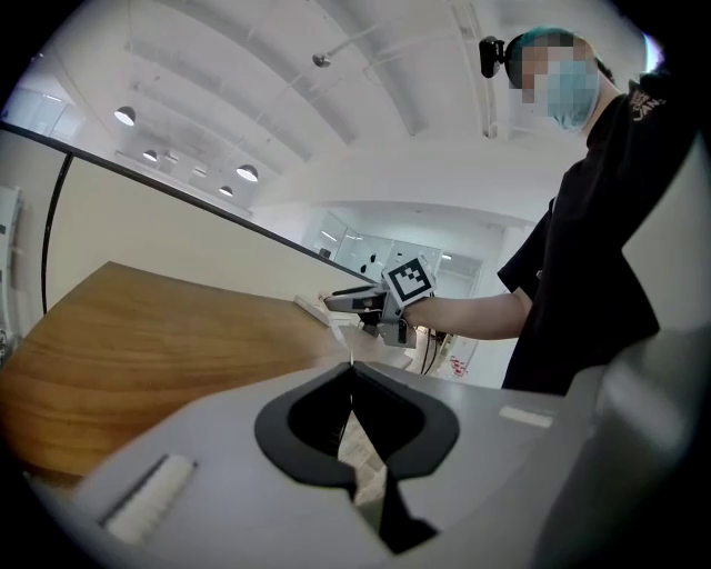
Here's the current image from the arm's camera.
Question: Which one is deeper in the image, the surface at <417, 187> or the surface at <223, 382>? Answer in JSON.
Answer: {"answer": "surface at <417, 187>"}

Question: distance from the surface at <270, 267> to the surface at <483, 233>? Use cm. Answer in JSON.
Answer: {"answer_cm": 403.8}

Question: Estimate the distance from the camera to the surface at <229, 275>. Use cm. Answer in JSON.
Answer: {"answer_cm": 56.6}

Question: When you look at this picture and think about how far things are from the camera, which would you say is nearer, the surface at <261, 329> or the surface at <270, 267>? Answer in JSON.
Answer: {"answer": "surface at <261, 329>"}

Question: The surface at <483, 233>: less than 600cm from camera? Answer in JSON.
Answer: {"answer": true}

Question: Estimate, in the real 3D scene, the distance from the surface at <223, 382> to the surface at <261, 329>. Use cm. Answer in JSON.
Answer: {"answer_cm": 22.8}

